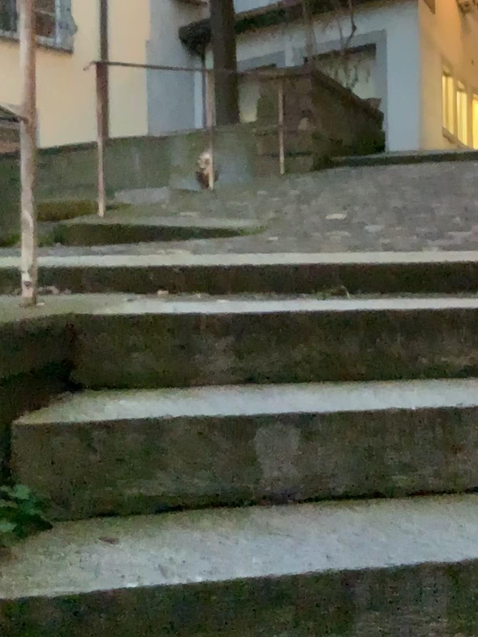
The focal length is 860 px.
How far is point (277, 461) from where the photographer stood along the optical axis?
1.65m

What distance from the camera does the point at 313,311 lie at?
1.98 m

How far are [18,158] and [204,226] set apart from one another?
1939 millimetres

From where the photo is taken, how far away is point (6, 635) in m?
1.25

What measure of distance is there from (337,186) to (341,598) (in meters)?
3.40

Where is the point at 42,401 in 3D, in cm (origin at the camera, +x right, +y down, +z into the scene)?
(-37, 16, 168)

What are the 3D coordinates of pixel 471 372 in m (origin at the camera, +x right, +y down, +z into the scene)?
(0.53, 0.12, 1.97)

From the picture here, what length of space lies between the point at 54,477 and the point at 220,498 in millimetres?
301

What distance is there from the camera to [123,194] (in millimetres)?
4587

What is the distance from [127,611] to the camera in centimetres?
128

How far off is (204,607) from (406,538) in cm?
35

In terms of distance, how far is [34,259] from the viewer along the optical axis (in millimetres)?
2426

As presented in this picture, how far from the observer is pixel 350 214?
3869 millimetres

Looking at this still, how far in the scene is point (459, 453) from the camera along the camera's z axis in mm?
1714

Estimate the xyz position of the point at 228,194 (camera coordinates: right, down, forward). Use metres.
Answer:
(-0.06, -0.67, 4.61)

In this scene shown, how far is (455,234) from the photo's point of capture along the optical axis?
10.4 feet
